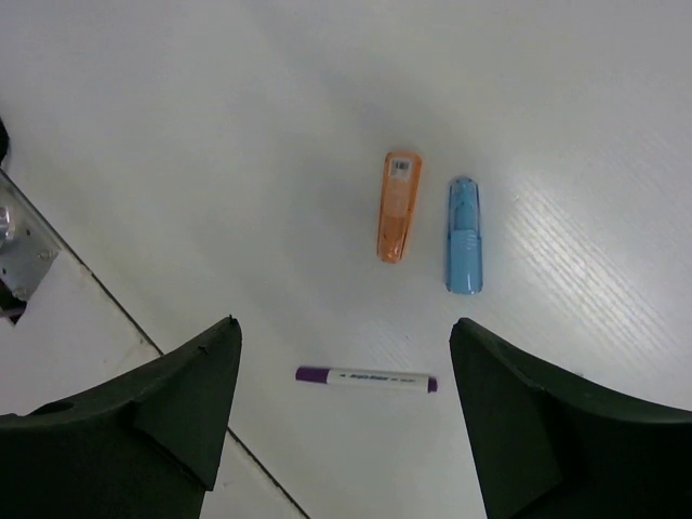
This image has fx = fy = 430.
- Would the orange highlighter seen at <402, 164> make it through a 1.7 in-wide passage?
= Yes.
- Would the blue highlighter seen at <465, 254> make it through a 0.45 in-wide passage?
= No.
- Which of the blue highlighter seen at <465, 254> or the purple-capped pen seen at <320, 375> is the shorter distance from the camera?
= blue highlighter
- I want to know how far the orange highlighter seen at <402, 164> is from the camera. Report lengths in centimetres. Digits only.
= 31.3
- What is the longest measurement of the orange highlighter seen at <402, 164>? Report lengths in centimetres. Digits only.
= 8.4
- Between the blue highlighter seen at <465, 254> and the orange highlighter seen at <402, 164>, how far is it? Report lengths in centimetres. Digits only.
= 8.0
